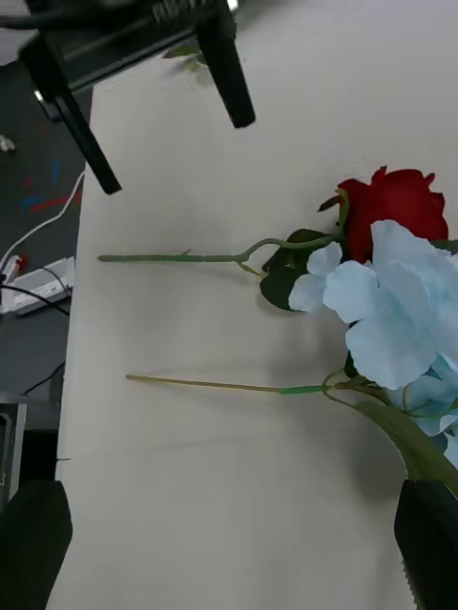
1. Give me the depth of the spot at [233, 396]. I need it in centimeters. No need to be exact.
29 centimeters.
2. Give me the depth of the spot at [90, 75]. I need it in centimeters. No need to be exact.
20 centimeters from the camera.
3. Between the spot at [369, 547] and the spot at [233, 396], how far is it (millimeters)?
That's roughly 131 millimeters.
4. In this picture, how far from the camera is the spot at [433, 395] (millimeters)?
Roughly 192 millimeters from the viewpoint.
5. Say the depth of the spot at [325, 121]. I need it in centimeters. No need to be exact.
Somewhere near 36 centimeters.
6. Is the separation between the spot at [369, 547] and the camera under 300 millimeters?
yes
